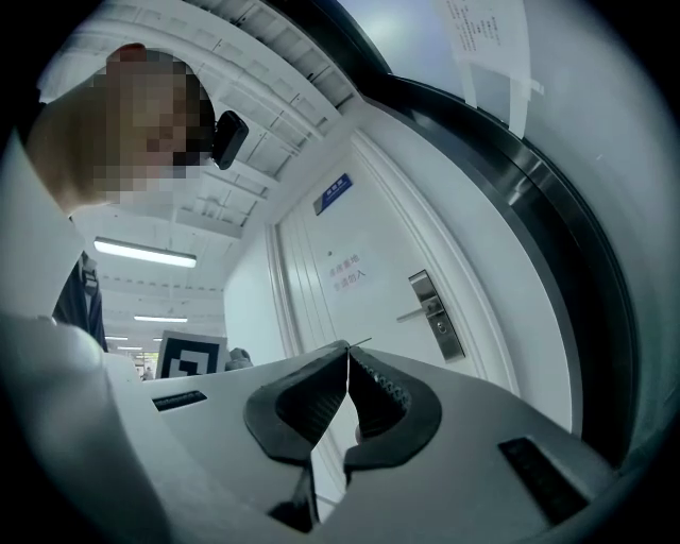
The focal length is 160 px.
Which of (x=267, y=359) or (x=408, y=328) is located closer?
(x=408, y=328)

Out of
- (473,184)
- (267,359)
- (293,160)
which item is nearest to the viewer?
(473,184)

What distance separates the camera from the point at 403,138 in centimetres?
64.0

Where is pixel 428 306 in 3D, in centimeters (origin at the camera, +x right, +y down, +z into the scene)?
(29.4, 12.9, 49.3)

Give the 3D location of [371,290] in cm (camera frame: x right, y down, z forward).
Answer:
(12.5, 9.2, 65.2)

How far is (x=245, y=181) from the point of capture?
1.361 m

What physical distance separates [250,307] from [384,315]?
3.771 feet

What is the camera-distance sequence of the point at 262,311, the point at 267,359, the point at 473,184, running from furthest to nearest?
1. the point at 262,311
2. the point at 267,359
3. the point at 473,184

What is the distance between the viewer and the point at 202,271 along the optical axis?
2.086 metres

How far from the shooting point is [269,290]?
1079mm

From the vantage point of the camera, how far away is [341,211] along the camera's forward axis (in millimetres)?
838

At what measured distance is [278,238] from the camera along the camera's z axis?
1.188 m

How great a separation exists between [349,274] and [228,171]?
60.29 inches

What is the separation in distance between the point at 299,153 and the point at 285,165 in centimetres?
19.9

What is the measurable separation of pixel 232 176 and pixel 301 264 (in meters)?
1.230

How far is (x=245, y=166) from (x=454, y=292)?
5.732 feet

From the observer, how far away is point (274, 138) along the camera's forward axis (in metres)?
1.135

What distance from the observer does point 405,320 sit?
543 millimetres

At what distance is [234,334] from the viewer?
1.424 meters

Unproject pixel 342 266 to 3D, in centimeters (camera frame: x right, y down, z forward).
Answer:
(0.7, -1.0, 76.6)

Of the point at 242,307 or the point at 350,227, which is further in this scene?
the point at 242,307

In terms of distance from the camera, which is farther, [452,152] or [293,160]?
[293,160]

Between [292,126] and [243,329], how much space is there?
1841 millimetres
